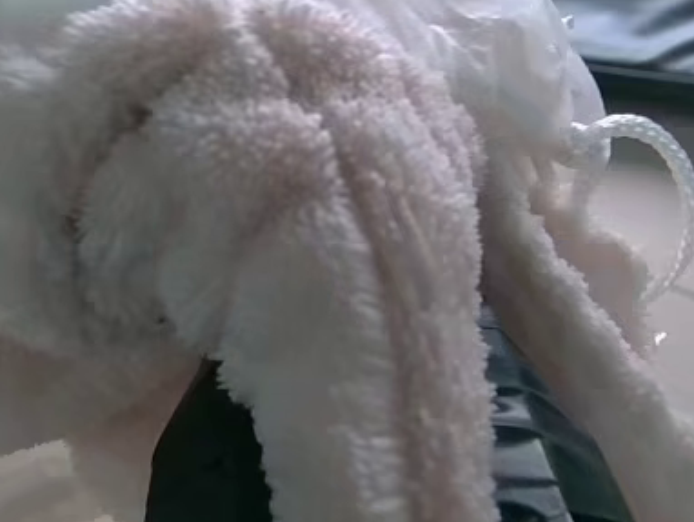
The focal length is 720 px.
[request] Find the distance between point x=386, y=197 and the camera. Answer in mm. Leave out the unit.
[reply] 59
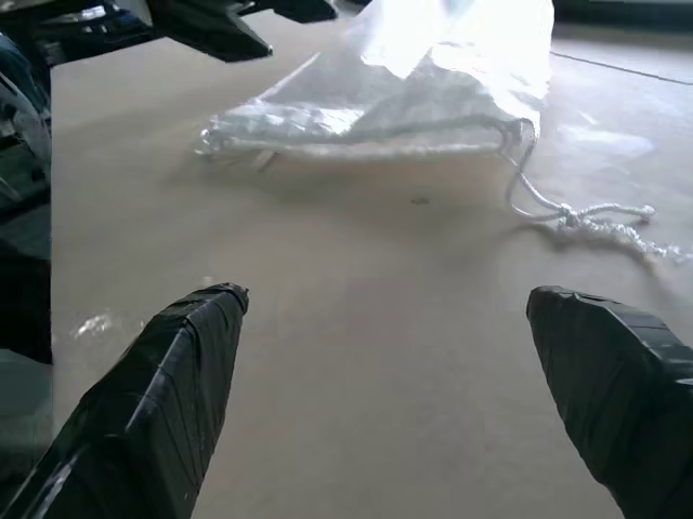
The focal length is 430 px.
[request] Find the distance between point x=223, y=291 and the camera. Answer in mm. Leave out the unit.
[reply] 95
